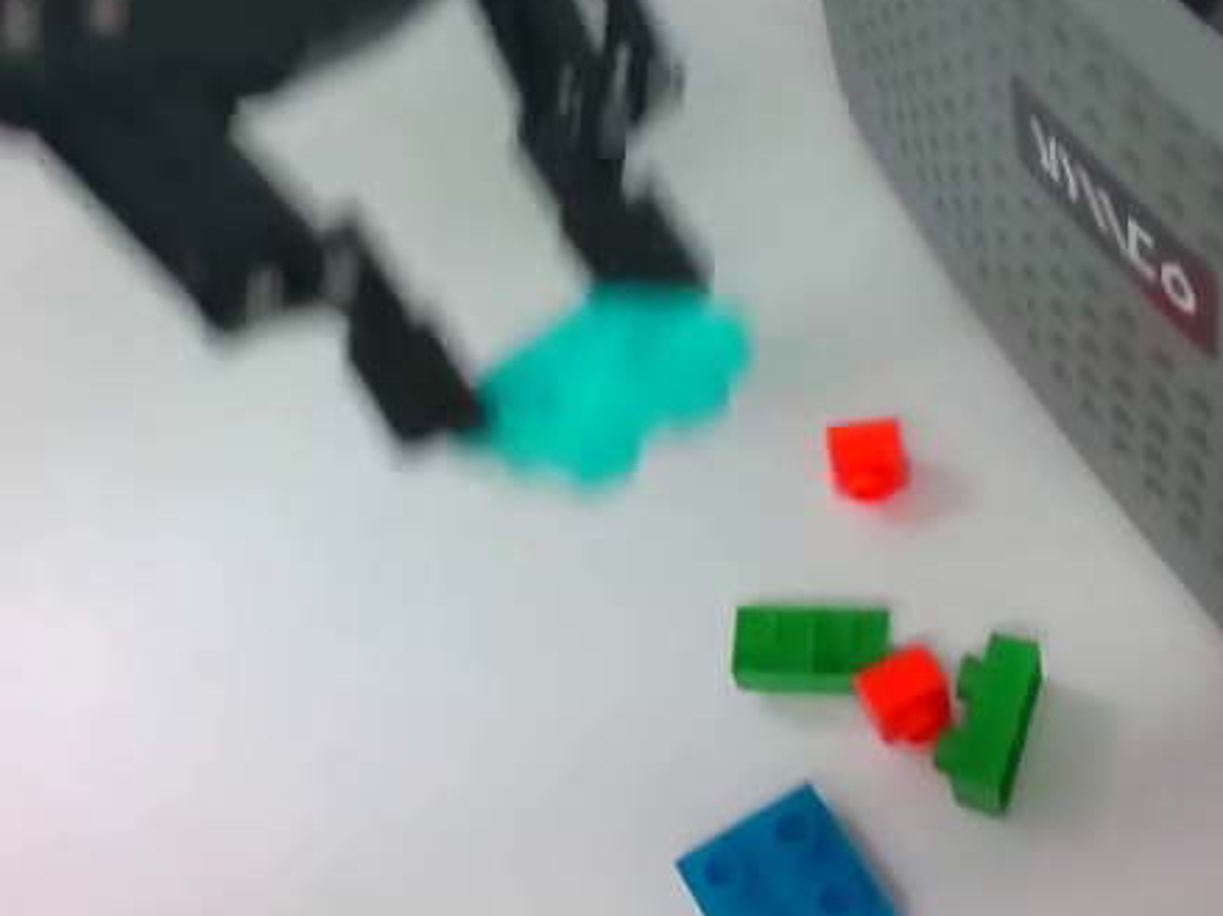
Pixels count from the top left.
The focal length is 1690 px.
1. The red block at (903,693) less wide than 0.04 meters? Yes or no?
Yes.
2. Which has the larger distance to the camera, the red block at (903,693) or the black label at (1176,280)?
The red block.
